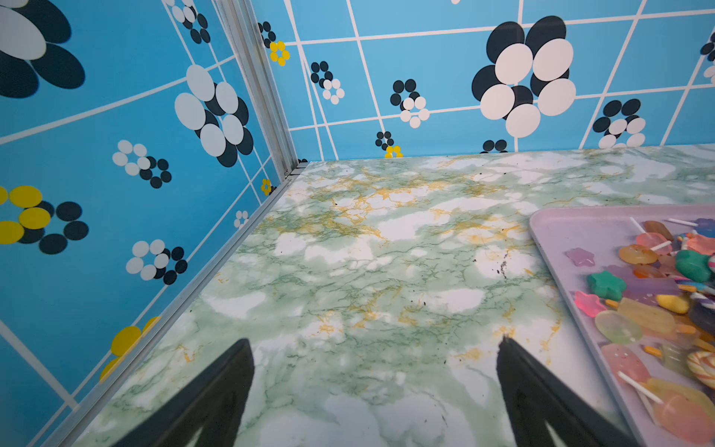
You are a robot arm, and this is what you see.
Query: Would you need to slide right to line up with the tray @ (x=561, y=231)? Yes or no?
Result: Yes
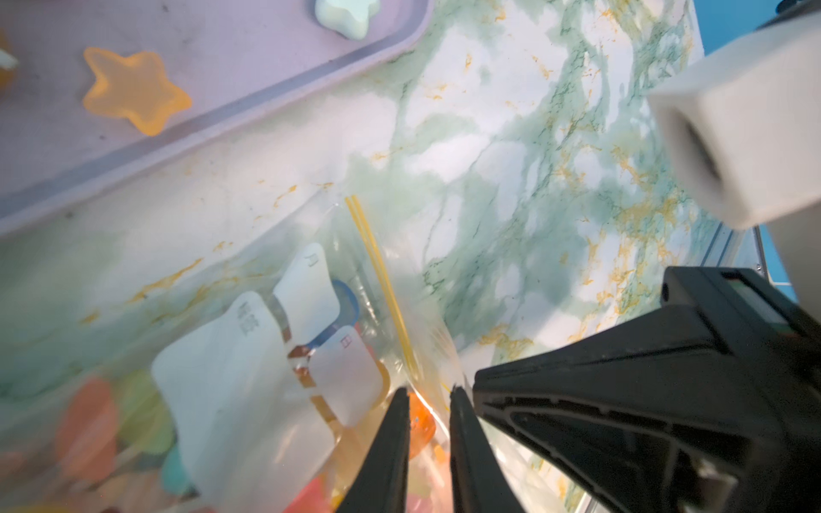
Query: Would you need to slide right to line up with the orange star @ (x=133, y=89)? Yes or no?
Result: No
